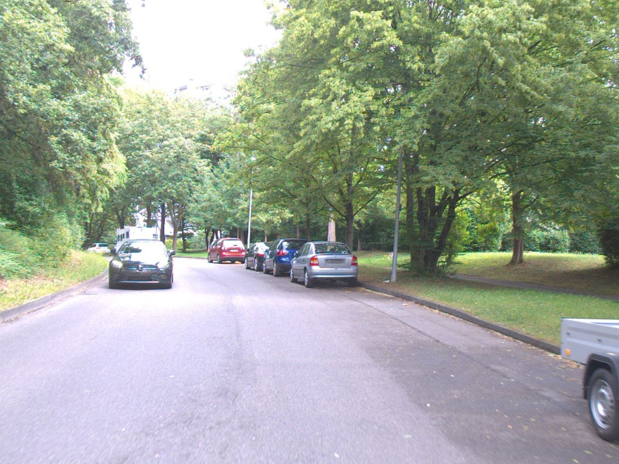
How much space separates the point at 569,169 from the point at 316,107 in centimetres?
705

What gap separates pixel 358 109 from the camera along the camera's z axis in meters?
18.2

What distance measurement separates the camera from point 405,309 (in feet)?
50.4

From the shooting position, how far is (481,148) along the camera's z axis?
63.8ft

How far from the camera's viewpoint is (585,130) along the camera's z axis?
18.3m

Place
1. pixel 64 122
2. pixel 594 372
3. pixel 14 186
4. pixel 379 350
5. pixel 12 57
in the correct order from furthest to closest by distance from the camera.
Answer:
pixel 14 186 > pixel 64 122 > pixel 12 57 > pixel 379 350 > pixel 594 372

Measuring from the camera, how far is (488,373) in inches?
322

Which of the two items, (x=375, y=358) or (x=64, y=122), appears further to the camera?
(x=64, y=122)

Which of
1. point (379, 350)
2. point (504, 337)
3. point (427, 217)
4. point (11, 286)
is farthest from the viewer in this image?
point (427, 217)

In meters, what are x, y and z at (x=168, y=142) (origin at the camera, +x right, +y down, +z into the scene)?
(-13.14, -7.96, 66.12)

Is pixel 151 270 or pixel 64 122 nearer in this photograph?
pixel 64 122

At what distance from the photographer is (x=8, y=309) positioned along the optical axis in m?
13.2

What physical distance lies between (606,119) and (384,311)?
27.9ft

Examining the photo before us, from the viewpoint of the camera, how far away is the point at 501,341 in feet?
35.5

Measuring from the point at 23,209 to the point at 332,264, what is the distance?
1146 centimetres

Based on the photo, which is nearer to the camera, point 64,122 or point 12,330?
point 12,330

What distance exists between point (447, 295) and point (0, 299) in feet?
31.9

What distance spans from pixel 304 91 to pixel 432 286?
738 centimetres

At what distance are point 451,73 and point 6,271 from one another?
12.6m

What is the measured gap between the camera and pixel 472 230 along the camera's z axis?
44.4 metres

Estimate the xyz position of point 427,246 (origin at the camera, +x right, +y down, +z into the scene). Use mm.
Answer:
(3999, 465, 23779)

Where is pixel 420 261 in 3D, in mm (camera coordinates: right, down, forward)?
(4232, 1069, 26897)

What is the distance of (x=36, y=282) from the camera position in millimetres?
19276
